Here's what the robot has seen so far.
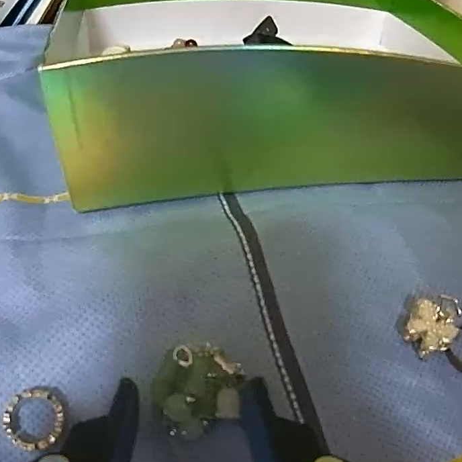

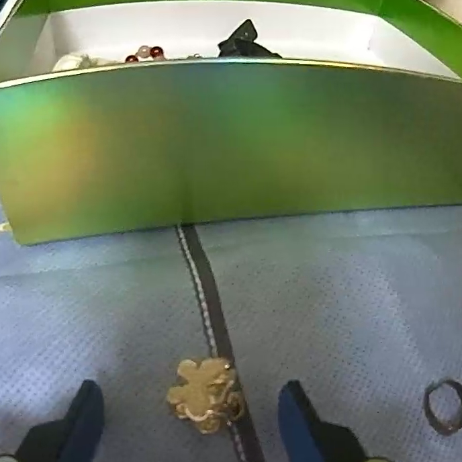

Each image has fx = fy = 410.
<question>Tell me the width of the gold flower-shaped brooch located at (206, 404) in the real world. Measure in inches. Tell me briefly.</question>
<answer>My estimate is 0.9 in.</answer>
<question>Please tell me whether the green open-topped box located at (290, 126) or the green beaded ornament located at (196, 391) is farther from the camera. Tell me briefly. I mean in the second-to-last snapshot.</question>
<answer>That would be the green open-topped box.</answer>
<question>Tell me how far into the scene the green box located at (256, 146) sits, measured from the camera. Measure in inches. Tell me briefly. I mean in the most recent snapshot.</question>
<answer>5.5 in, roughly.</answer>
